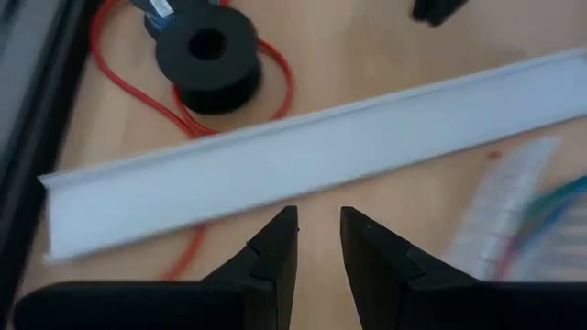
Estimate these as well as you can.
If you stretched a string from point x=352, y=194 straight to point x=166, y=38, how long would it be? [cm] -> around 15.5 cm
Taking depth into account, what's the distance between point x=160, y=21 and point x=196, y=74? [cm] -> around 5.1 cm
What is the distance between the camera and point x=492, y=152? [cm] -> around 19.9 cm
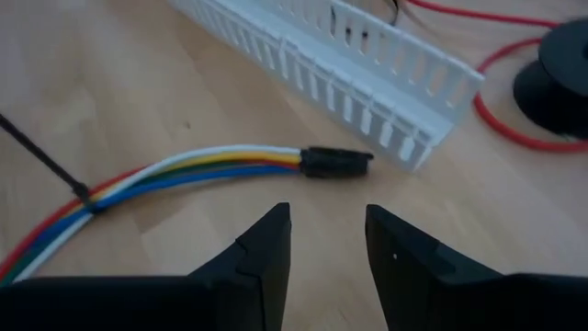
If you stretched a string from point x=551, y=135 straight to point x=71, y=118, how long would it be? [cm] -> around 35.3 cm
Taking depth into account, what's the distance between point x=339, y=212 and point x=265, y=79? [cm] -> around 12.2 cm
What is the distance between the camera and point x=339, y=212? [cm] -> around 18.5 cm
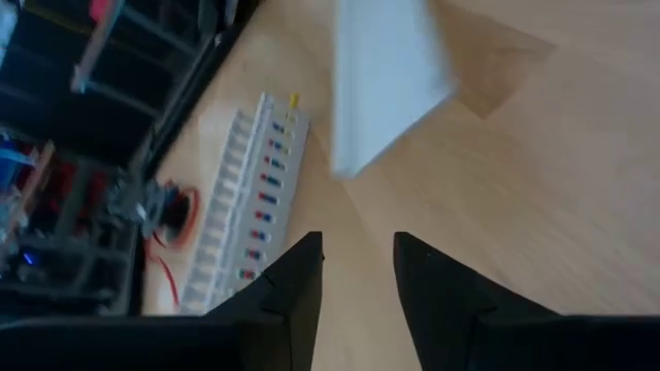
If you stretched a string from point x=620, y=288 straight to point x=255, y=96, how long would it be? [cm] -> around 37.2 cm
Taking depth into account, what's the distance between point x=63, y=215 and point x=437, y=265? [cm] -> around 384.0 cm
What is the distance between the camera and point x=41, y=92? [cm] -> around 246.8 cm
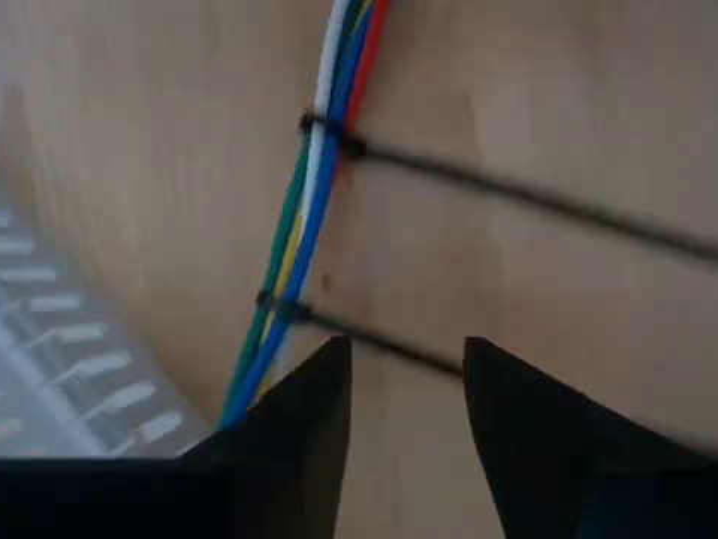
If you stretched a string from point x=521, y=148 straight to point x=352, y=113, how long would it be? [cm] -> around 5.6 cm
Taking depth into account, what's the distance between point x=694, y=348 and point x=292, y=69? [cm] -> around 16.0 cm
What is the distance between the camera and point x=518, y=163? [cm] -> around 15.6 cm
